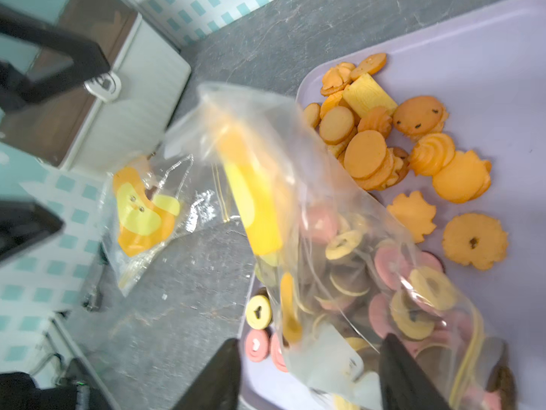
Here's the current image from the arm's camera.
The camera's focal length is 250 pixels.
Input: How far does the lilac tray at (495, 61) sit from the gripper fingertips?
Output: The lilac tray at (495, 61) is 11.2 inches away.
